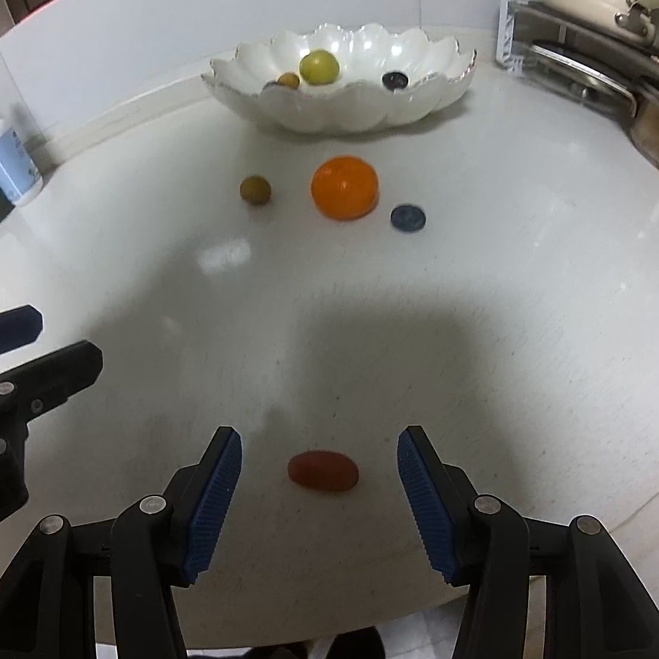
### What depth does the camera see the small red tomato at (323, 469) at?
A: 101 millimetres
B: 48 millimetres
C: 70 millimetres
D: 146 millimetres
D: 146 millimetres

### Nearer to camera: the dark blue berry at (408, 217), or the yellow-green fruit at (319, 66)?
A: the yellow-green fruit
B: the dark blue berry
B: the dark blue berry

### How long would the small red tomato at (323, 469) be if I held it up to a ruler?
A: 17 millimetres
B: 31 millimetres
B: 31 millimetres

